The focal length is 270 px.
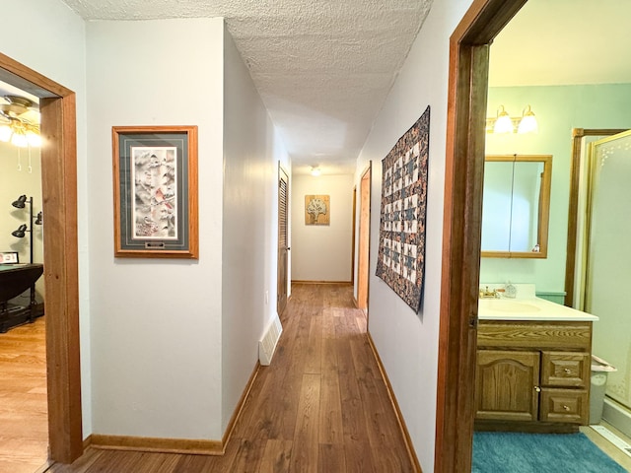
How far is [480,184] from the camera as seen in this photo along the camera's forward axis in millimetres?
1064

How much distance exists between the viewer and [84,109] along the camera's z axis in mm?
1462

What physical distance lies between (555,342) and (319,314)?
2.71 m

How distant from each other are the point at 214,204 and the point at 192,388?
1.02 meters

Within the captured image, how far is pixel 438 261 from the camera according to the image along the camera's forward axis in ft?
3.92

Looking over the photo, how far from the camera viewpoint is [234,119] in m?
1.64

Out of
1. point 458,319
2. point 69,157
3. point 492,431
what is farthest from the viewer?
point 492,431

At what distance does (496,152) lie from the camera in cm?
205

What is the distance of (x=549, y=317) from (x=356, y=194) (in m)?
3.52

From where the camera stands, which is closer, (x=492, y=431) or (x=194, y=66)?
(x=194, y=66)

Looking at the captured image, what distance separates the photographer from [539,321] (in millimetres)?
1623

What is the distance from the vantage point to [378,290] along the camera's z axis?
2.59 metres

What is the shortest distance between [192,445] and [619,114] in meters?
3.46

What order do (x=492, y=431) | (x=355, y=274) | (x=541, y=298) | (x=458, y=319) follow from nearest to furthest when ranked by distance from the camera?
(x=458, y=319), (x=492, y=431), (x=541, y=298), (x=355, y=274)

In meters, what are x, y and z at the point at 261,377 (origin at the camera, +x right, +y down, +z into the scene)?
(-0.44, 1.17, 2.26)

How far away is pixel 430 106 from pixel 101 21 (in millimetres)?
1767

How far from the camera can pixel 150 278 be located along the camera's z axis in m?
1.49

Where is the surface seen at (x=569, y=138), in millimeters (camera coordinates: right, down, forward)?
(1828, -706, 1978)

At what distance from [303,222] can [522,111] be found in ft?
14.1

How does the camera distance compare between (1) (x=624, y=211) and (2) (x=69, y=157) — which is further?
(1) (x=624, y=211)

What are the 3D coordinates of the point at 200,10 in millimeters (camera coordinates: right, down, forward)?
(-579, -1141, 1385)

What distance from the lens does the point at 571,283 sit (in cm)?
200
